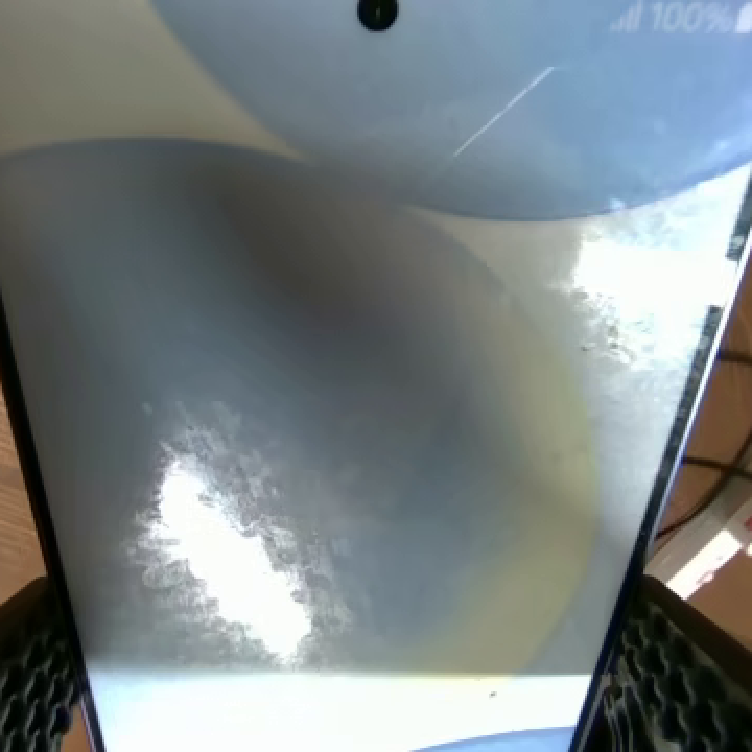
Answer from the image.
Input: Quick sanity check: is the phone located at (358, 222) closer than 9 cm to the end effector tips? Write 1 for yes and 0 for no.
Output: 1
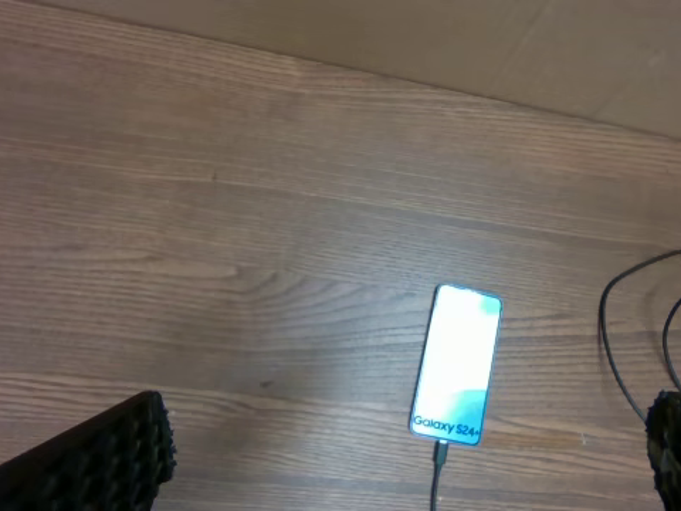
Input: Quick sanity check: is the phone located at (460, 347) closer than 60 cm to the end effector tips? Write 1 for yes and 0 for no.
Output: 1
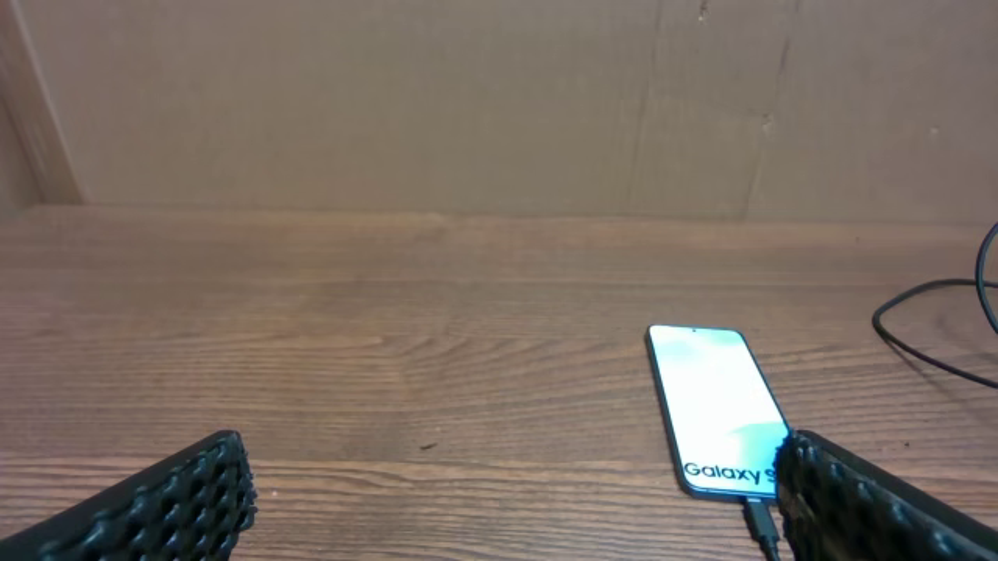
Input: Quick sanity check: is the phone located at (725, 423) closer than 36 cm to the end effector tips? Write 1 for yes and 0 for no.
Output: 1
